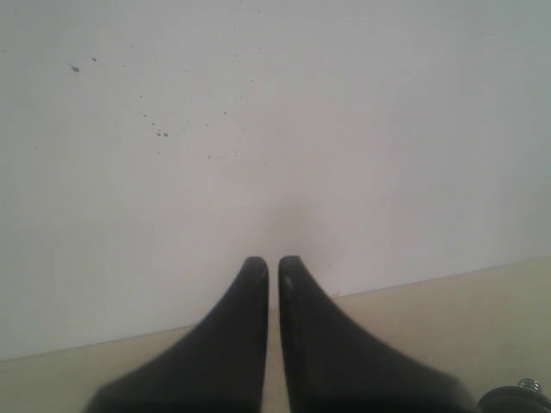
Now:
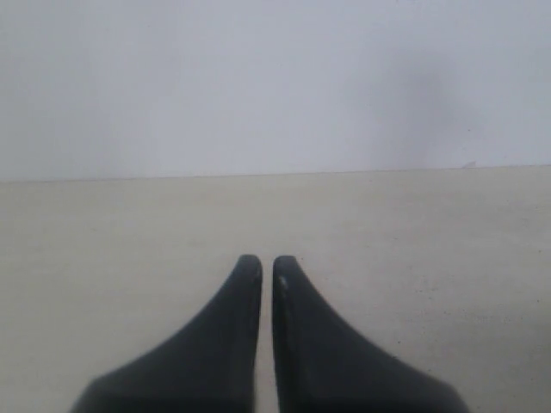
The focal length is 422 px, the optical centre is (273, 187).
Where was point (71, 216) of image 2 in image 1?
out of view
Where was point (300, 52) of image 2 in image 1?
[166, 219]
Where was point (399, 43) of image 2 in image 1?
[257, 207]
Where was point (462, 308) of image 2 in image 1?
out of view
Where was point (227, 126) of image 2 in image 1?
[92, 293]
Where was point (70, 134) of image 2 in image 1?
out of view
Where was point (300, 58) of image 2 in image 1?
[166, 225]
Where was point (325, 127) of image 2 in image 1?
[194, 284]
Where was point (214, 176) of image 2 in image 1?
[77, 345]
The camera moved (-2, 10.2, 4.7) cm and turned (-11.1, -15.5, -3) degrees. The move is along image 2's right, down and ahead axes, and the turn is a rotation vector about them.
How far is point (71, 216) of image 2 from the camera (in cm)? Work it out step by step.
Same point in image 1: out of view, so can't triangulate
Depth by eye ≈ 55.3 cm
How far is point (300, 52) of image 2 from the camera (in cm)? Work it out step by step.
Same point in image 1: (166, 219)
Lens distortion: small
Corrected for the turn = (166, 219) rotated by (11.1, 15.5, 3) degrees = (283, 134)
Parallax in y = 134 - 52 = 82 px
Pixels from centre = 134 - 187 = -53 px
Depth = (focal length × move down - pixels from centre × move ahead) / parallax = (422 × 10.2 - (-53) × 4.7) / 82 = (4304.4 - (-249.1)) / 82 = 4553.5 / 82 = 55.5 cm
